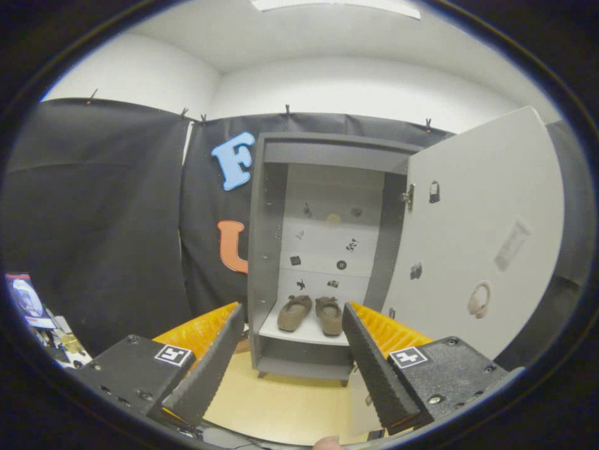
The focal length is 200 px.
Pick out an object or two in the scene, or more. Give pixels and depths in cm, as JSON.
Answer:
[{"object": "grey shoe cabinet", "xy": [267, 250], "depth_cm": 57.5}]

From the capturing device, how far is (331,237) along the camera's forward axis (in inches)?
28.95

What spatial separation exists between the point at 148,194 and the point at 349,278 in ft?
3.420

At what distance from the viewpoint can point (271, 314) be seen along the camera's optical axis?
660mm

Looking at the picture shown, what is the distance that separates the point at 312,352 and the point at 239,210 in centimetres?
83.0

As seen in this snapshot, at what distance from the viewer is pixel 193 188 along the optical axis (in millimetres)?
1011

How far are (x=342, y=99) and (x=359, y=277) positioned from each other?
3.625 feet

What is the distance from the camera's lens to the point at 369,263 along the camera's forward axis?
0.716 metres

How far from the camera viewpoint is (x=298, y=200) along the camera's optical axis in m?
0.749

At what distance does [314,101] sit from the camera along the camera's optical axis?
3.314 ft

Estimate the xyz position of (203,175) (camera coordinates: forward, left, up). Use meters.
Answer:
(1.023, 0.530, 0.323)

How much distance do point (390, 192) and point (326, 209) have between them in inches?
9.51

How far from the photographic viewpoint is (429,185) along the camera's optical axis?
0.316 metres

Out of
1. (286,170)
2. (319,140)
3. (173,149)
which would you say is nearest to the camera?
(319,140)

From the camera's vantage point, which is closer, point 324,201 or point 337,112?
point 324,201

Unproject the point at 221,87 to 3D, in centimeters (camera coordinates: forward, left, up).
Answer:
(115.6, 59.1, 123.9)

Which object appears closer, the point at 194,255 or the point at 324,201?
the point at 324,201

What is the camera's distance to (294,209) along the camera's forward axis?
2.467 feet
